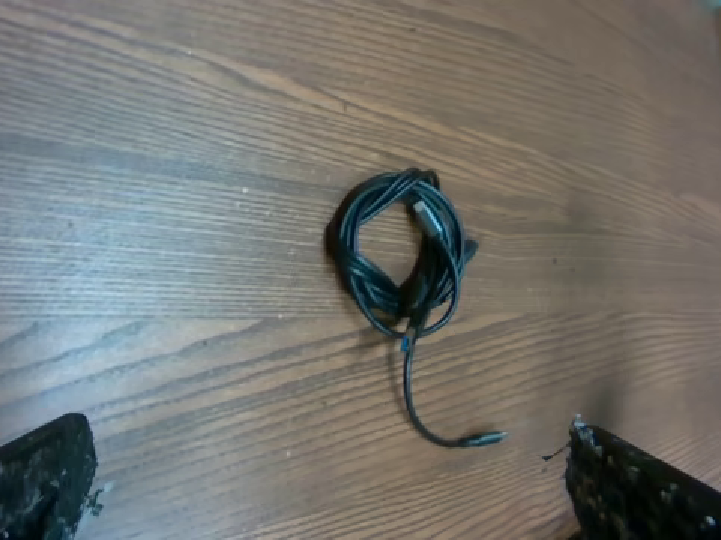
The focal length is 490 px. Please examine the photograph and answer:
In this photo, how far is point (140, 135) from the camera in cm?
26.4

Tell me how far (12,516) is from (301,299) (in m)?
0.24

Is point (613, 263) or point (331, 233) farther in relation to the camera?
point (613, 263)

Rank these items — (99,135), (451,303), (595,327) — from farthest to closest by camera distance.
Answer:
(595,327) → (451,303) → (99,135)

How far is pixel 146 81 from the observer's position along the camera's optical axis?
0.885ft

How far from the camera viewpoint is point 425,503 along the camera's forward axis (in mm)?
355

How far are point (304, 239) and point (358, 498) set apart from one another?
0.17m

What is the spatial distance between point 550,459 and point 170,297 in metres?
0.37

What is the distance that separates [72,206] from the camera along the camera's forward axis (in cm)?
23.9

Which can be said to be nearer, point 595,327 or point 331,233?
point 331,233

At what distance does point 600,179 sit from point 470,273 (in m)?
0.26

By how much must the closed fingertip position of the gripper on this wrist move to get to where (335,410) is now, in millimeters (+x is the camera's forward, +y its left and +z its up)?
(224, 11, -58)

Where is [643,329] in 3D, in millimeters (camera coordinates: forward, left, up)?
(587, -332, -70)

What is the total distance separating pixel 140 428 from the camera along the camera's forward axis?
0.808 ft

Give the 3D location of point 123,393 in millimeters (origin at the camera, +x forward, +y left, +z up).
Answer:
(244, 122, -64)

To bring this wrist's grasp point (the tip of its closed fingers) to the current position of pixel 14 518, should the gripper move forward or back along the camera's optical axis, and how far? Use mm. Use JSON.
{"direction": "back", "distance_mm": 24}

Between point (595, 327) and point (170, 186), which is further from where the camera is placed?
point (595, 327)

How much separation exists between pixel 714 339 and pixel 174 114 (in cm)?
76.9

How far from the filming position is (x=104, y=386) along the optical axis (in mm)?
239

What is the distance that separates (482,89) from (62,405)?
417mm

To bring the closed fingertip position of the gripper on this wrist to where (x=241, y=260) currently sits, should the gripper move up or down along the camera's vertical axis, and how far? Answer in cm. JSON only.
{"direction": "up", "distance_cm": 4.0}

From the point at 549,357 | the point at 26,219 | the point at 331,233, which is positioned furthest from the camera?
the point at 549,357

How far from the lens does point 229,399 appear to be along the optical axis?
0.908ft

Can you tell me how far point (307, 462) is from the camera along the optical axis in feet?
0.99

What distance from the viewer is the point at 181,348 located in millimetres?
264

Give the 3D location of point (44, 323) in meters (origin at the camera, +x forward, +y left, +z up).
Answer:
(0.226, 0.152, -0.026)

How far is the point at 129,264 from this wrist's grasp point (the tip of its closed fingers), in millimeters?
200
